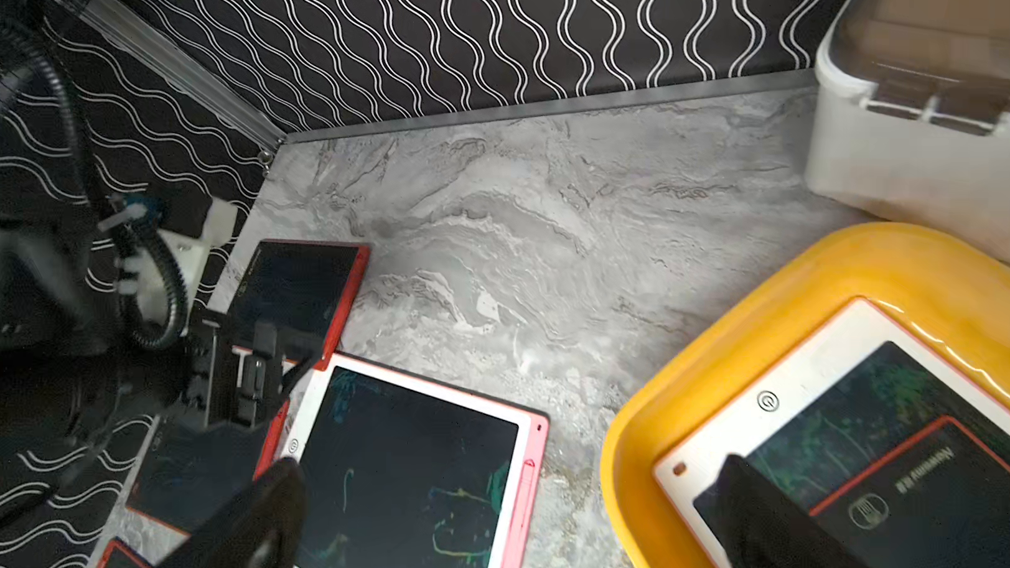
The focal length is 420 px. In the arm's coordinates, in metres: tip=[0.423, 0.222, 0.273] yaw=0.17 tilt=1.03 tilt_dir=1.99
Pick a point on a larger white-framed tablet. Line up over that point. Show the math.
Larger white-framed tablet: pixel (836, 352)
Spot straight below the gripper: (647, 498)
Error right in the picture ≈ 0.136 m
Error up in the picture ≈ 0.083 m
Picture right, in the arm's axes = (cos(yaw), sin(yaw)) = (cos(0.17), sin(0.17)) = (0.986, 0.169)
Picture up, in the arm's axes = (-sin(yaw), cos(yaw)) = (-0.169, 0.986)
Move = error right × picture right + error up × picture up = 0.136 × (0.986, 0.169) + 0.083 × (-0.169, 0.986) = (0.120, 0.105) m
New position = tip + move = (0.423, 0.222) + (0.120, 0.105) = (0.543, 0.327) m
Distance to move = √(0.120² + 0.105²) = 0.159 m
Lined up already (within 0.02 m)? 0.159 ≥ 0.02, so no
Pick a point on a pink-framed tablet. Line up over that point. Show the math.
Pink-framed tablet: pixel (420, 458)
Spot straight below the gripper: (647, 498)
Error right in the picture ≈ -0.201 m
Error up in the picture ≈ 0.028 m
Picture right, in the arm's axes = (cos(yaw), sin(yaw)) = (cos(0.17), sin(0.17)) = (0.986, 0.169)
Picture up, in the arm's axes = (-sin(yaw), cos(yaw)) = (-0.169, 0.986)
Move = error right × picture right + error up × picture up = -0.201 × (0.986, 0.169) + 0.028 × (-0.169, 0.986) = (-0.203, -0.006) m
New position = tip + move = (0.423, 0.222) + (-0.203, -0.006) = (0.220, 0.216) m
Distance to move = √((-0.203)² + (-0.006)²) = 0.203 m
Lined up already (within 0.02 m)? 0.203 ≥ 0.02, so no
